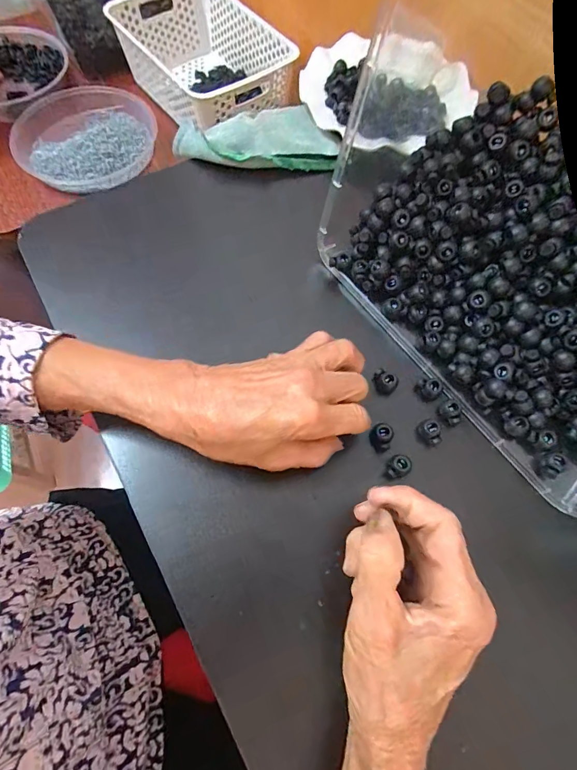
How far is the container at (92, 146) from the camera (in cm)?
69.9
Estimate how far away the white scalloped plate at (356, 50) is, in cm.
42.0
